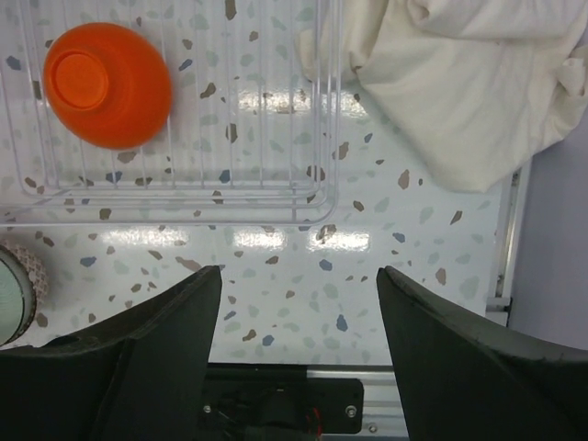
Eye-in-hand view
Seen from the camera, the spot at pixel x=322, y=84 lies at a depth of 37 cm.
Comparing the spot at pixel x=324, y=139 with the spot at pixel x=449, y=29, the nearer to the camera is the spot at pixel x=449, y=29.
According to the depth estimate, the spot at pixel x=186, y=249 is 40 cm from the camera.
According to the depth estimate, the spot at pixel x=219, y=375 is 43 cm from the camera.
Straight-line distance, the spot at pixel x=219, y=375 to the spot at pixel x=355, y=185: 28 cm.
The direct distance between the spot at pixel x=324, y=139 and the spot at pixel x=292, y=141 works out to 3 cm.
